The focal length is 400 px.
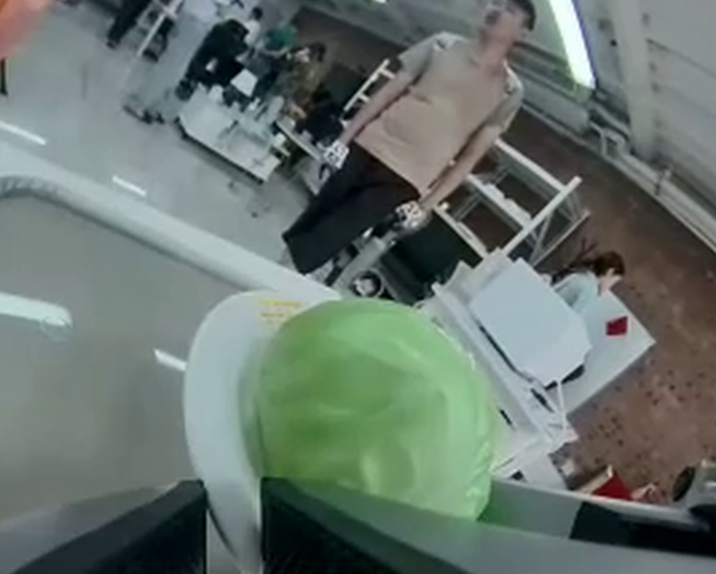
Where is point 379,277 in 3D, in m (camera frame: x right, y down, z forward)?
(0.190, -0.082, 3.653)

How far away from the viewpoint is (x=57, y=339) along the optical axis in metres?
0.17

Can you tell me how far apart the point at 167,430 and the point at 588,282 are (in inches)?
103.36

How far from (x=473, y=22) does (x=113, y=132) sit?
3.84 meters

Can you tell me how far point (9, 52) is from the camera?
1.16 meters

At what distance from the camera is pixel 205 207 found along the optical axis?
2406mm

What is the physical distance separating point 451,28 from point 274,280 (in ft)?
16.53

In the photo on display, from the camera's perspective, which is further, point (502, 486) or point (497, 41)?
point (497, 41)

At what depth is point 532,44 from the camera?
11.475 ft

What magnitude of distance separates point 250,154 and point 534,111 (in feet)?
9.75

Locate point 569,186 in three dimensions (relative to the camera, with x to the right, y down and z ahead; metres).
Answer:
(1.717, -0.776, 3.220)

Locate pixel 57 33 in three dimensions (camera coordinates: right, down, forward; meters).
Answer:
(-2.543, -2.344, 2.586)

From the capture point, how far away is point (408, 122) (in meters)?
1.66

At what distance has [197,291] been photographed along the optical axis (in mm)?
307

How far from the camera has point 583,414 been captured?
10.751 ft

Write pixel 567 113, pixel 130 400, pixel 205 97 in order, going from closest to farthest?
pixel 130 400, pixel 205 97, pixel 567 113

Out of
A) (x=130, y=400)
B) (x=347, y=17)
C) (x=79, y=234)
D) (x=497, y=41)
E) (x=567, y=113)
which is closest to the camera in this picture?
(x=130, y=400)

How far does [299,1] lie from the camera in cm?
502.3

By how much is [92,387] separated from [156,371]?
4.6 cm

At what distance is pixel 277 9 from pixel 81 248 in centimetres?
607.6

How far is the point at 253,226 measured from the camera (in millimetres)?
2796

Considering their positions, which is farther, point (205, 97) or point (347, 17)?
point (347, 17)

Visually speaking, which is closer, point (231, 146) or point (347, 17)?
point (231, 146)
